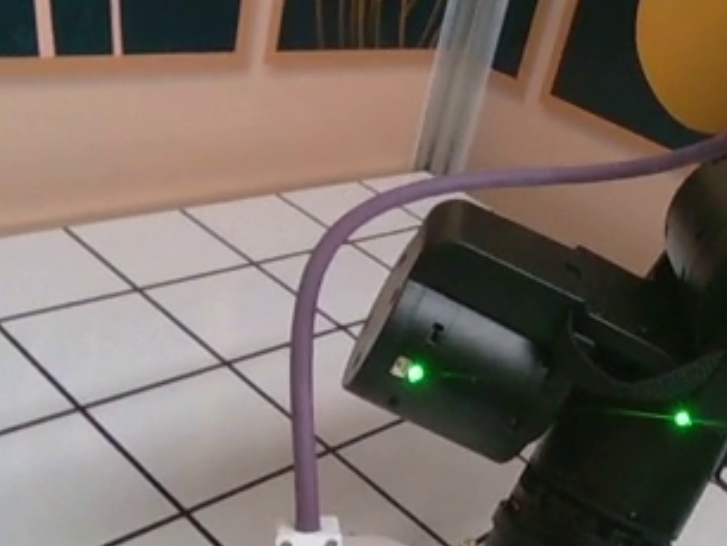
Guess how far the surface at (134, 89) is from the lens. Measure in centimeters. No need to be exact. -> The surface at (134, 89) has a depth from the camera of 76 cm.
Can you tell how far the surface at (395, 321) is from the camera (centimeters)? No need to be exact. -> From where the picture was taken, the surface at (395, 321) is about 28 cm away.
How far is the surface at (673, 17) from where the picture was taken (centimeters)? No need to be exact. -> The photo places the surface at (673, 17) at a depth of 83 cm.
